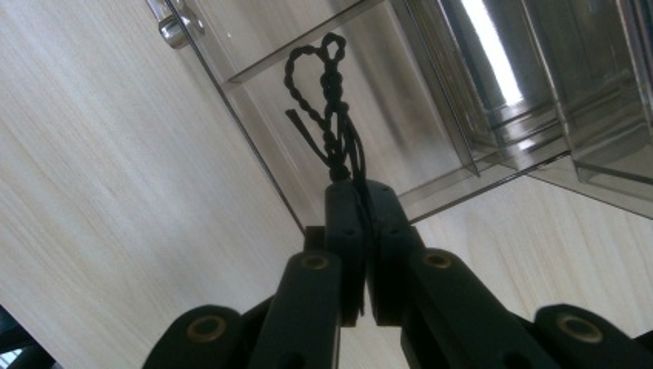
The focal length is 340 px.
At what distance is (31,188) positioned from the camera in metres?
0.170

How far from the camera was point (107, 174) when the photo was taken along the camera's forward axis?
0.557 ft

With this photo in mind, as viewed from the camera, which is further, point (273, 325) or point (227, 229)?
point (227, 229)

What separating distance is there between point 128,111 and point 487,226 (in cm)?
19.3

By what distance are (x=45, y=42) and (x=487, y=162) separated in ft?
0.725

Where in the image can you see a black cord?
(327, 99)

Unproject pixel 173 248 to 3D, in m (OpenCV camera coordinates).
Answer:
(-0.083, 0.035, 0.181)

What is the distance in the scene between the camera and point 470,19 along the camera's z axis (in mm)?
156

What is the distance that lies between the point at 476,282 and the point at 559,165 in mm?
75

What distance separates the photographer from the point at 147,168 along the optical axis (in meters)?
0.170

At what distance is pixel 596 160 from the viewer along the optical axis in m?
0.100

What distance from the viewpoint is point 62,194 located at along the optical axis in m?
0.171

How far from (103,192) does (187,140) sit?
0.173 feet

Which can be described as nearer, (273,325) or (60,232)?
(273,325)

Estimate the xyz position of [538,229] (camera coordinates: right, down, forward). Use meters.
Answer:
(0.115, 0.025, 0.181)

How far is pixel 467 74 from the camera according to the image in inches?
6.40

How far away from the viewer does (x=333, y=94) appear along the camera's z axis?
0.421ft

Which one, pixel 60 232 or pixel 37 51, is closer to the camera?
pixel 37 51
